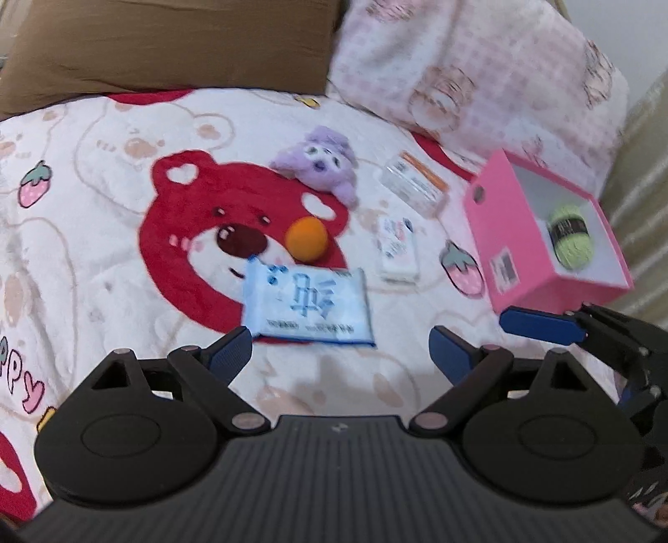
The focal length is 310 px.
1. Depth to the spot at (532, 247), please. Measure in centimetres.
approximately 30.7 cm
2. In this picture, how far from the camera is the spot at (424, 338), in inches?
approximately 12.4 in
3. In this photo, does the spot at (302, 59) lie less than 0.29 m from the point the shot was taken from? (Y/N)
N
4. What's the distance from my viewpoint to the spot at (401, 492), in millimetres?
approximately 41 mm
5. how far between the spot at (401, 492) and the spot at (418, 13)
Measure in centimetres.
approximately 53.2 cm
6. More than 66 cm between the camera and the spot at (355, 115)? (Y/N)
N
